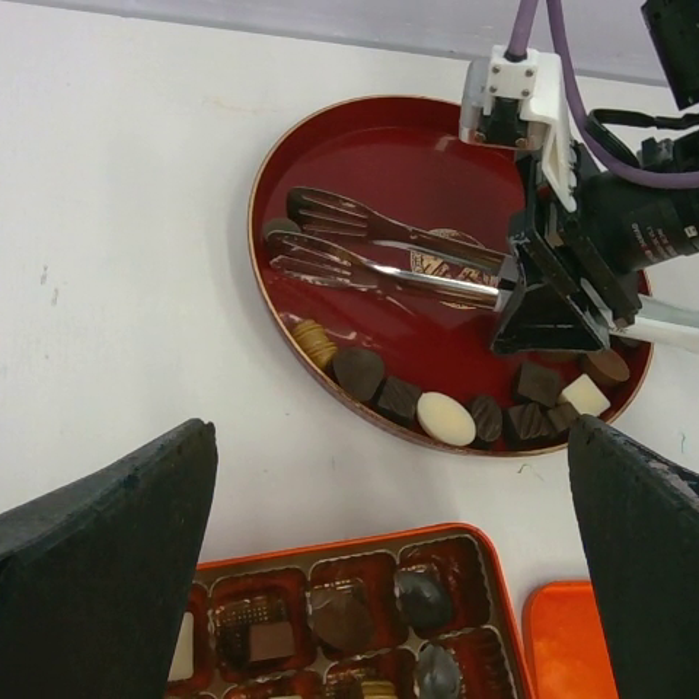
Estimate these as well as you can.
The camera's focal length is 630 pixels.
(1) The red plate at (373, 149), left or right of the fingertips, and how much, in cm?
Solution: Something like 1.5cm left.
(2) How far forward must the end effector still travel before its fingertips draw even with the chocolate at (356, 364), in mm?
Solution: Close to 150mm.
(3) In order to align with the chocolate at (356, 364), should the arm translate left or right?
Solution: Left, that's it.
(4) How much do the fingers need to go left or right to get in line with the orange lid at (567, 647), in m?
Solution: Looks like 0.097m right.
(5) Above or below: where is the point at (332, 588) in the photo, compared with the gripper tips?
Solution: The point at (332, 588) appears below the gripper tips in the photo.
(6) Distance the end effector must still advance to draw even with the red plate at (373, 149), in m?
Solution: Roughly 0.344m.
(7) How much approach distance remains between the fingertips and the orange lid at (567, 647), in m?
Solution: 0.013m more.
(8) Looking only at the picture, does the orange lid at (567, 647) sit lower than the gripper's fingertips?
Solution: Yes.
